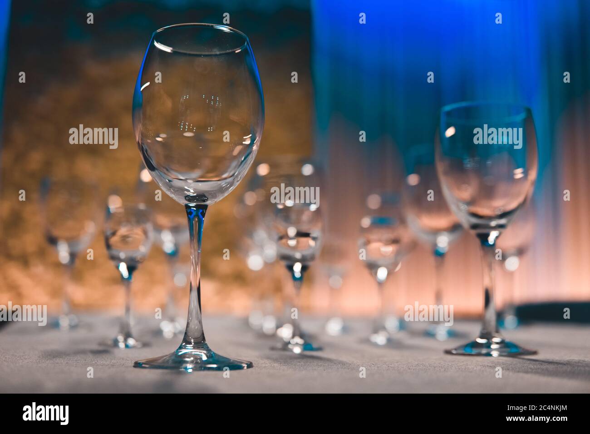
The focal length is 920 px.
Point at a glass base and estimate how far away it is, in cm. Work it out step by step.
Location: (194, 360)
Opposite edges: (135, 362), (251, 362)
Apparent span = 251 - 135 = 116 px
Real span ≈ 7.2 cm
Depth = focal length × real span / apparent span = 920 × 7.2 / 116 = 57.1 cm
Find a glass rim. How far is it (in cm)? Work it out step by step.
Location: (201, 26)
Opposite edges: (151, 37), (248, 39)
Apparent span = √((248 - 151)² + (39 - 37)²) = 97 px
Real span ≈ 6.1 cm
Depth = focal length × real span / apparent span = 920 × 6.1 / 97 = 57.9 cm
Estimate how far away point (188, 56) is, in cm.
56.8
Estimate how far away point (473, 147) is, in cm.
65.8
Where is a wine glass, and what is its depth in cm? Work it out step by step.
Location: (196, 144)
Opposite edges: (192, 371), (199, 23)
Apparent span = √((199 - 192)² + (371 - 23)²) = 348 px
Real span ≈ 21.4 cm
Depth = focal length × real span / apparent span = 920 × 21.4 / 348 = 56.6 cm
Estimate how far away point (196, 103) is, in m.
0.556
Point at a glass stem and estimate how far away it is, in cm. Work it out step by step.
Location: (195, 279)
Opposite edges: (194, 347), (196, 204)
Apparent span = √((196 - 194)² + (347 - 204)²) = 143 px
Real span ≈ 9.1 cm
Depth = focal length × real span / apparent span = 920 × 9.1 / 143 = 58.5 cm
